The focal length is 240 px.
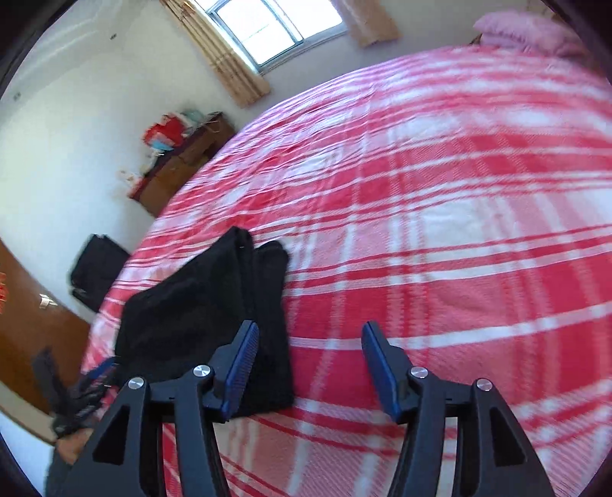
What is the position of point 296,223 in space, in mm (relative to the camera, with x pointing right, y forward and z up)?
(-11, 227, 39)

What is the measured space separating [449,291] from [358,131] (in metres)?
0.28

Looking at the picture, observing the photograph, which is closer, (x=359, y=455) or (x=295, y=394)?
(x=359, y=455)

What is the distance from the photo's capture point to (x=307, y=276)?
175 mm

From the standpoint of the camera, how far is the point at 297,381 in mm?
125

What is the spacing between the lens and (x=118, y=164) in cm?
156.0

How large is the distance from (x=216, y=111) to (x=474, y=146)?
8.894 feet

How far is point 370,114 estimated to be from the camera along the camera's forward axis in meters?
0.32

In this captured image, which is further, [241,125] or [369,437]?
[241,125]

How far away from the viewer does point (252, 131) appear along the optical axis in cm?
81.5

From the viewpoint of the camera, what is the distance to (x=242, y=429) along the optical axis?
0.389ft

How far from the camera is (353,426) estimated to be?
93 mm

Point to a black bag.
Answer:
(96,272)

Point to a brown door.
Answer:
[26, 336]

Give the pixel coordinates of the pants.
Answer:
(215, 306)

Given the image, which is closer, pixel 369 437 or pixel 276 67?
pixel 369 437

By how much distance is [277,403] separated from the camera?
0.12 meters

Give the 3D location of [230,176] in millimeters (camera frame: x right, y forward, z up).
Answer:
(-174, 486, 198)

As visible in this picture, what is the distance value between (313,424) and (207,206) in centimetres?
43.9

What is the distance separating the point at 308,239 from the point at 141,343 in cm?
20.8
